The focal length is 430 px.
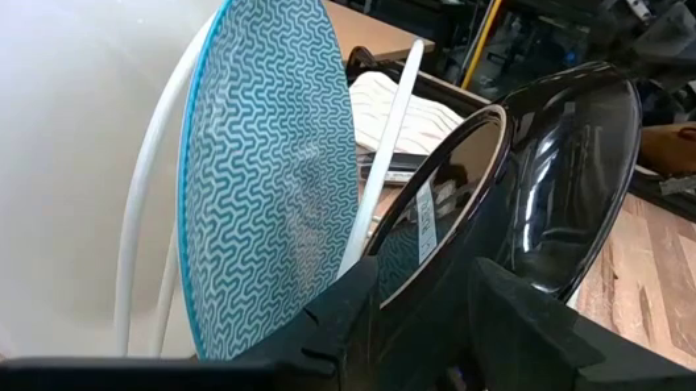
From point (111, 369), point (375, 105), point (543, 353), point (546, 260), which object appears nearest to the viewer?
point (111, 369)

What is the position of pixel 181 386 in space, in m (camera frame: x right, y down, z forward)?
(-0.014, 0.016, 0.035)

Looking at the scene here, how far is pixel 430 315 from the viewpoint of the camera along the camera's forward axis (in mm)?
128

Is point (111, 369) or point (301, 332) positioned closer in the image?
point (111, 369)

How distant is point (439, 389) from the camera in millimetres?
124

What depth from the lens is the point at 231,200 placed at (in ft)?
0.438

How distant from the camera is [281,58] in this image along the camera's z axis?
0.511 feet

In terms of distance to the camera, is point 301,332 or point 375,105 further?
point 375,105

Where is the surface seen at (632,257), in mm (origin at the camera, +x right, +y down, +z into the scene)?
(307, 67, 440)

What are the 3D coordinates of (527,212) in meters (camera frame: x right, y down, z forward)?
(0.058, 0.006, 0.134)

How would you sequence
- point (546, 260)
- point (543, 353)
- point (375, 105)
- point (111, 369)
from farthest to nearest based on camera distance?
point (375, 105) → point (546, 260) → point (543, 353) → point (111, 369)

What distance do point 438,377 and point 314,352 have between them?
0.078 m

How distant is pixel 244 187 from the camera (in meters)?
0.139

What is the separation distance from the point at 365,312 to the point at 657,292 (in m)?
0.442

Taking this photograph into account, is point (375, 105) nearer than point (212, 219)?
No

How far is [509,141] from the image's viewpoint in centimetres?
14.8

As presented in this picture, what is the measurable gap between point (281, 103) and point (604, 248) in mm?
421

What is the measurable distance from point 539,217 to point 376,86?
1.679ft

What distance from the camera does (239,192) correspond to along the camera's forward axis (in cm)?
13.7

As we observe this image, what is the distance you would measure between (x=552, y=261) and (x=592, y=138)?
0.046m

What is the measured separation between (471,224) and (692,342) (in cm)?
35.6

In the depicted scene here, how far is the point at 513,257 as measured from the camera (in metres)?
0.130

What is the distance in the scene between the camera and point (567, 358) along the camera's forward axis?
5.6 centimetres
